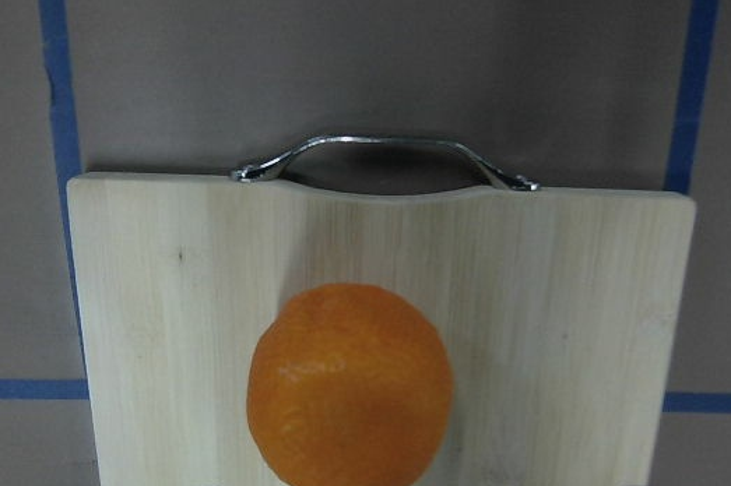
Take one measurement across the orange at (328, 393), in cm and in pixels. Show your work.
Actual size: about 6.9 cm
Edge pixels: (248, 393), (452, 393)
Size in the image = 452 - 248 = 204 px
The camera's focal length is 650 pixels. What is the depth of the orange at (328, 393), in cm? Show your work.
Depth = focal length * actual size / size in the image = 650 * 6.9 / 204 = 22.0 cm
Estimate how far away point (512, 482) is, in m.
0.289
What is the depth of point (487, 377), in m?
0.273
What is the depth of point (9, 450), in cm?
30.9
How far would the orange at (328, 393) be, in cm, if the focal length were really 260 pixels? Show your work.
Depth = focal length * actual size / size in the image = 260 * 6.9 / 204 = 8.8 cm
